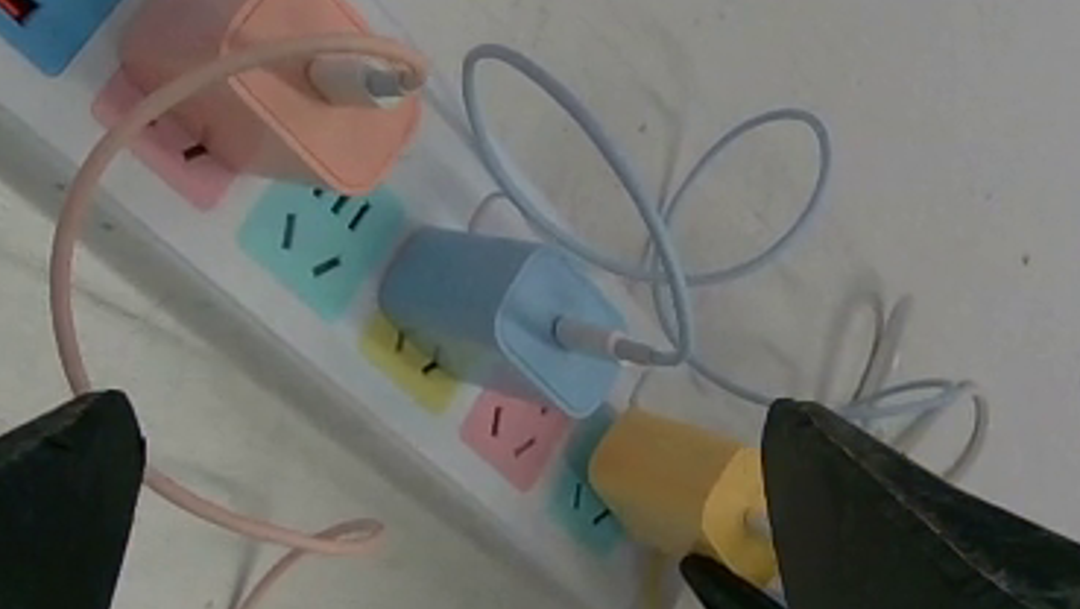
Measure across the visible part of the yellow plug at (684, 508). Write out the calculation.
Actual size ≈ 3.7 cm
Opposite edges: (670, 557), (709, 431)
Apparent size = √((709 - 670)² + (557 - 431)²) = 132 px
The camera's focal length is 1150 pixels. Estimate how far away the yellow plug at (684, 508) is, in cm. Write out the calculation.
Distance from the camera = focal length × actual size / apparent size = 1150 × 3.7 / 132 = 32.2 cm
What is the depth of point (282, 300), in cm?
25.6
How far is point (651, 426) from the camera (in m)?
0.318
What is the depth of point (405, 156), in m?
0.276
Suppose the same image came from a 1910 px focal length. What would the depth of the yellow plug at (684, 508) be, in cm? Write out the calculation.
Distance from the camera = focal length × actual size / apparent size = 1910 × 3.7 / 132 = 53.5 cm
